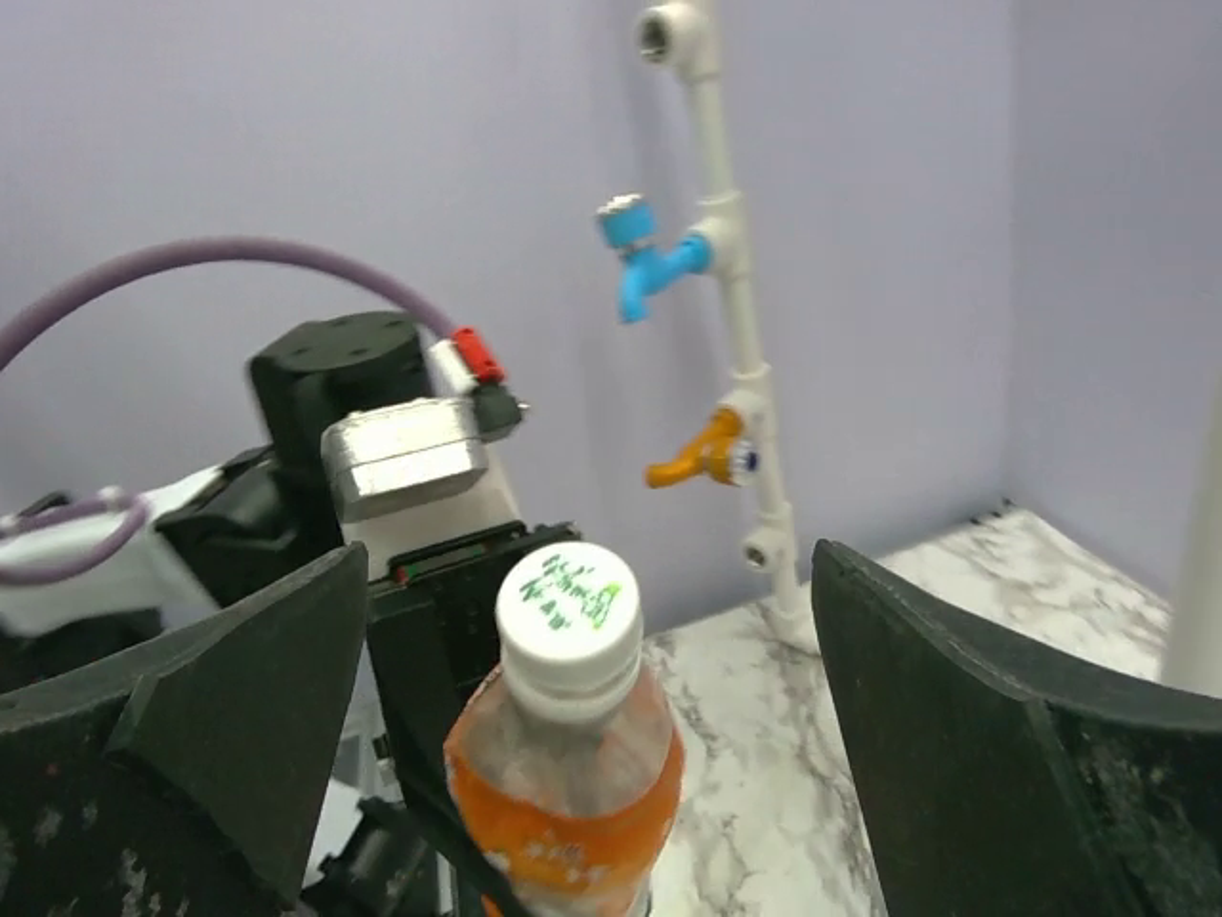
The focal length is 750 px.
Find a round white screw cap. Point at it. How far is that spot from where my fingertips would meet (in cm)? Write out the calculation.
Where the fingertips would meet: at (587, 562), depth ≈ 14.9 cm
Round white screw cap: at (566, 608), depth ≈ 15.9 cm
Forward = object depth - fingertip depth = 15.9 - 14.9 = 1.0 cm
Right of the fingertips ≈ -0.5 cm
Down from the fingertips ≈ 1.1 cm
Total distance = sqrt(forward^2 + right^2 + down^2) = sqrt(1.0^2 + (-0.5)^2 + 1.1^2) = 1.6 cm
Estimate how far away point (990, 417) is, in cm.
90.1
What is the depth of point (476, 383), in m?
0.234
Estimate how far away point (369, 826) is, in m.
0.546
